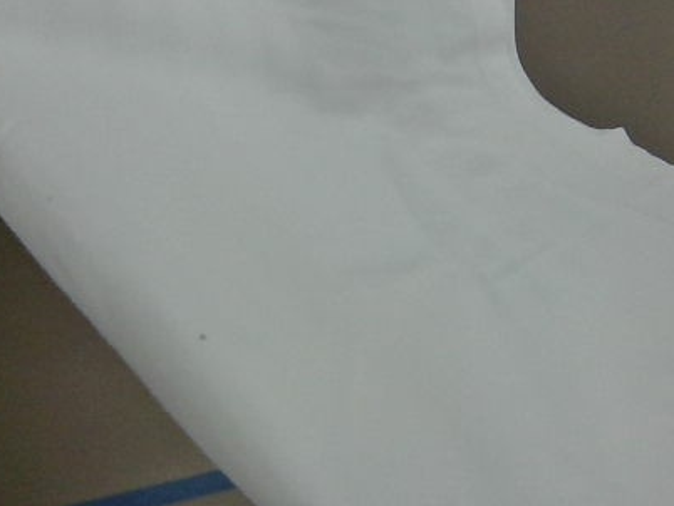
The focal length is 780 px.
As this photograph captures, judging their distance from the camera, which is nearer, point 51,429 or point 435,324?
point 51,429

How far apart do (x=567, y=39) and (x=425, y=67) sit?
5.15 inches

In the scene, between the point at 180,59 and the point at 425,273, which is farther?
the point at 425,273

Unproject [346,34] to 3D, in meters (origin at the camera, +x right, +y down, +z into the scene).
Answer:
(0.005, -0.112, 0.394)

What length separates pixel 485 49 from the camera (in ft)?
1.457

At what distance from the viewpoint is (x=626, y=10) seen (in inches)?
20.83

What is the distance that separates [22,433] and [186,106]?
0.153 metres

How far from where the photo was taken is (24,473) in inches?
12.95

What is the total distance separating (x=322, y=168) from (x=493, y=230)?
105 mm

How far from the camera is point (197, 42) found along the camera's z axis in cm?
35.0

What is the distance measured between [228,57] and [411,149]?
0.352 feet

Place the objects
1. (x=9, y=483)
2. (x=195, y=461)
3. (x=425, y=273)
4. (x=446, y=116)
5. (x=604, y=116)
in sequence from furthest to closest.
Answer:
1. (x=604, y=116)
2. (x=446, y=116)
3. (x=425, y=273)
4. (x=195, y=461)
5. (x=9, y=483)

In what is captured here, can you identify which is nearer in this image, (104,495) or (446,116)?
(104,495)

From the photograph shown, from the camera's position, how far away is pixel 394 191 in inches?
15.45

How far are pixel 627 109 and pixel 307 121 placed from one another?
0.833 feet

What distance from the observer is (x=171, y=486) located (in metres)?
0.357

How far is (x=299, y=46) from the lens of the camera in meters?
0.380

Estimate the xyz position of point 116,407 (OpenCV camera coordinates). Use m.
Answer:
(-0.096, 0.067, 0.346)

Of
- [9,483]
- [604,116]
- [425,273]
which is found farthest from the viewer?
[604,116]

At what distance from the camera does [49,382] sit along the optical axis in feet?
1.096

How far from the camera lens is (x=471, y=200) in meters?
0.417

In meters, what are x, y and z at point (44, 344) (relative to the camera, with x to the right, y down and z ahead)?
(-0.123, 0.038, 0.332)

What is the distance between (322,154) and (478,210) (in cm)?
9.6
